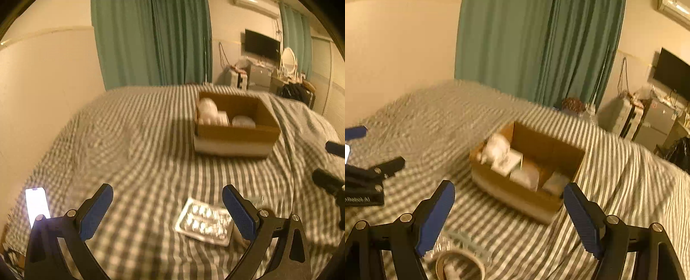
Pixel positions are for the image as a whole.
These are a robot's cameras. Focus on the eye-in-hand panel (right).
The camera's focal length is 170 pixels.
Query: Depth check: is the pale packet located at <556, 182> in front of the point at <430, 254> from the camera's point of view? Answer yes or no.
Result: no
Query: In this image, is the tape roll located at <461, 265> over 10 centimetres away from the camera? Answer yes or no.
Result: yes
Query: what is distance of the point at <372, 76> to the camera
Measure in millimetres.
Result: 480 millimetres
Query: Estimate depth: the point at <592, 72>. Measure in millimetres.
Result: 2065 millimetres
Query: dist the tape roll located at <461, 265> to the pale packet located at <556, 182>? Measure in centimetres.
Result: 30.3 centimetres
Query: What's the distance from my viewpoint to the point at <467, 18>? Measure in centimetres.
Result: 84.5 centimetres
